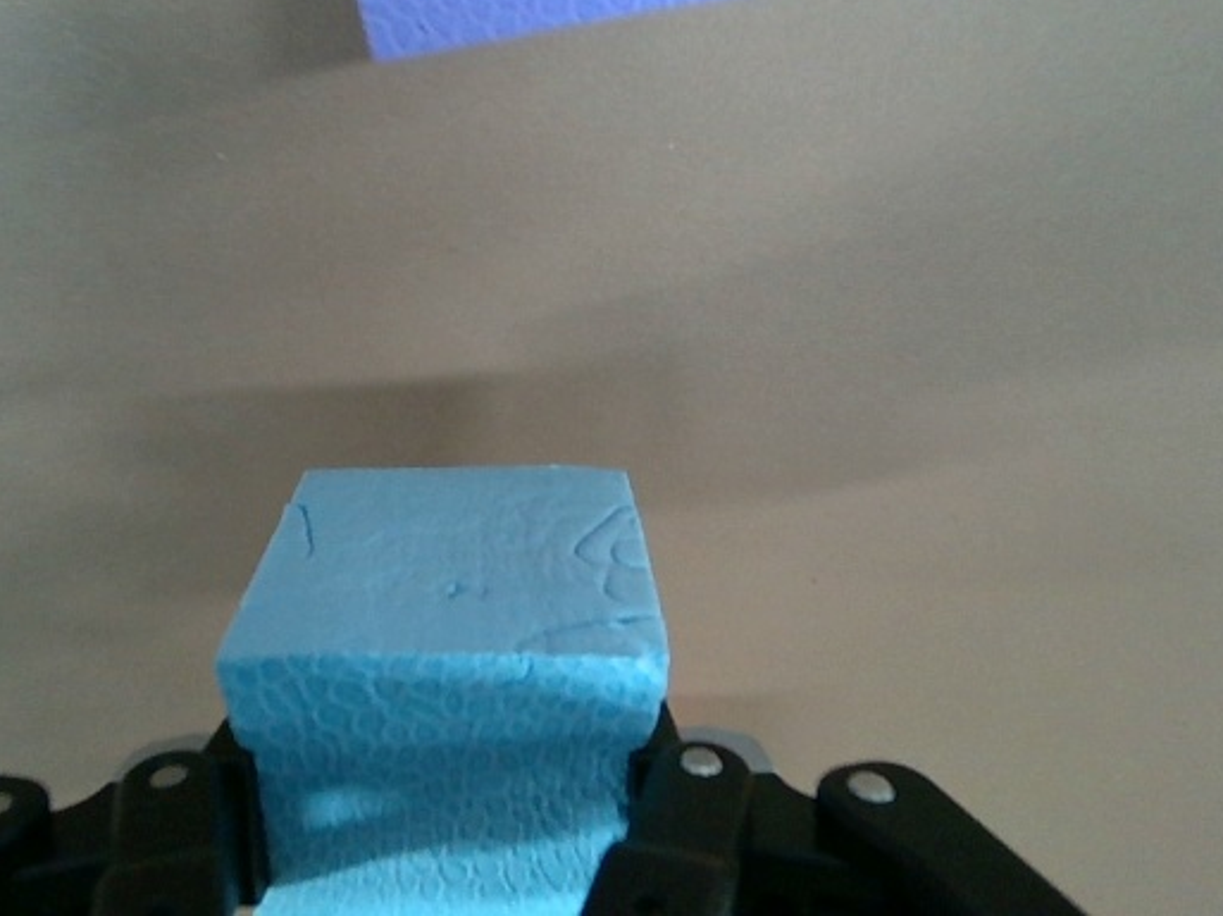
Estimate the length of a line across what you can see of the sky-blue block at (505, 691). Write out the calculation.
Actual size: about 5.6 cm
Endpoints: (225, 691), (663, 691)
Apparent size = 663 - 225 = 438 px
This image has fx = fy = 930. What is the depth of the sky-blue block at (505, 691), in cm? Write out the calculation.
Depth = focal length * actual size / apparent size = 930 * 5.6 / 438 = 11.9 cm
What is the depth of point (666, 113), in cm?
20.6
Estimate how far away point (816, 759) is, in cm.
30.6
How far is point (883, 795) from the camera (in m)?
0.104
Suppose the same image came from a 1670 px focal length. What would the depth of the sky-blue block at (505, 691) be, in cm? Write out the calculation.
Depth = focal length * actual size / apparent size = 1670 * 5.6 / 438 = 21.4 cm
